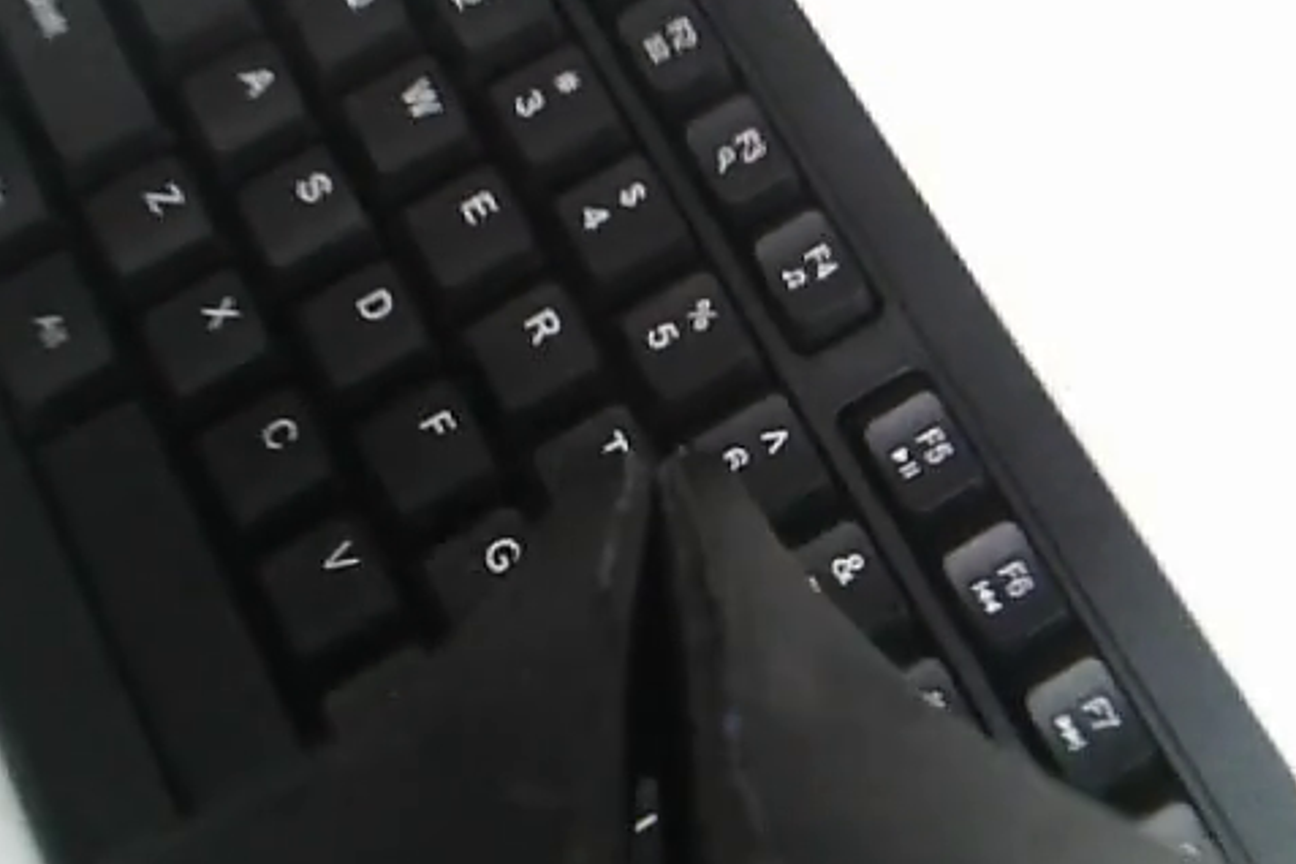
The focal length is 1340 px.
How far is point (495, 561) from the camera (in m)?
0.174
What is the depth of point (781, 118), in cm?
18.7
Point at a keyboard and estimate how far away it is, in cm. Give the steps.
Position in the image: (384, 150)
Opposite edges: (41, 842), (954, 258)
Size in the image = sqrt((954 - 41)^2 + (842 - 258)^2) = 1084 px
True size ≈ 14.2 cm
Distance = focal length * true size / size in the image = 1340 * 14.2 / 1084 = 17.6 cm
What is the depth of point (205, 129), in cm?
18.9
